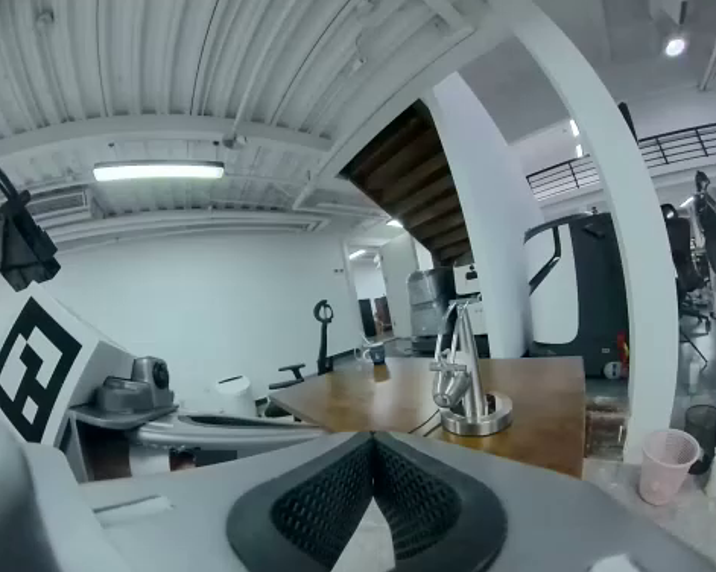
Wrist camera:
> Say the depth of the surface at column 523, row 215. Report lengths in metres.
Around 2.287 metres.
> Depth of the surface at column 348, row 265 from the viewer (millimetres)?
4151 millimetres.
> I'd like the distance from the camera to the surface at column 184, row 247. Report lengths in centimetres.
That's 278.6 centimetres.
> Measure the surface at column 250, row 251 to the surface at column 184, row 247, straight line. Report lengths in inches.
I get 36.4 inches.
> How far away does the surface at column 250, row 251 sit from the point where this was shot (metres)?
Looks like 3.298 metres.
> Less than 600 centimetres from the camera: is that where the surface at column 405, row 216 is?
Yes.
